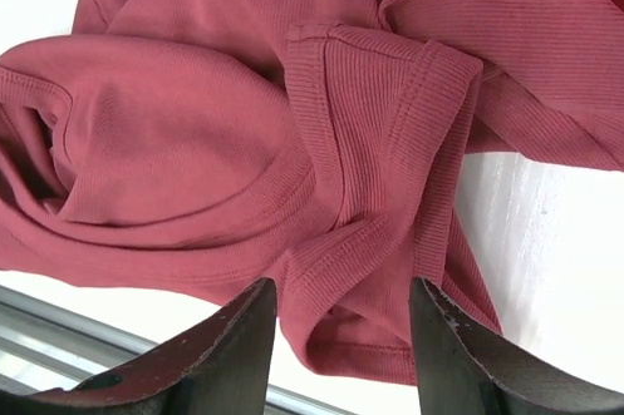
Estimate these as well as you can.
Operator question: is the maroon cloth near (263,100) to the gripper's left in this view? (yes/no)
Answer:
Yes.
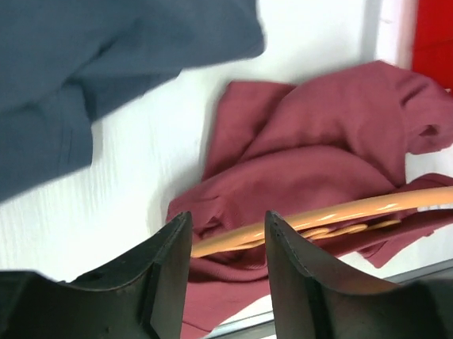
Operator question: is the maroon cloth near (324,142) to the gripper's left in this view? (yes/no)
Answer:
No.
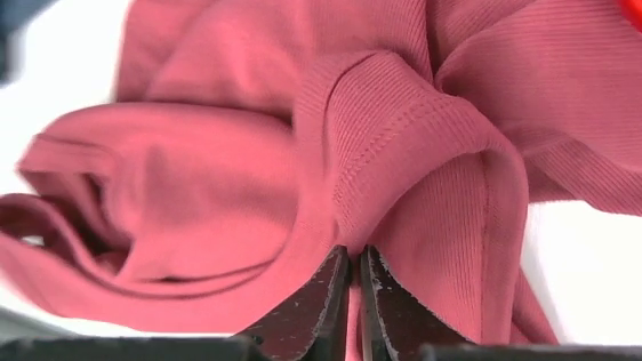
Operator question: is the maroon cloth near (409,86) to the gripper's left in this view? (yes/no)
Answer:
No.
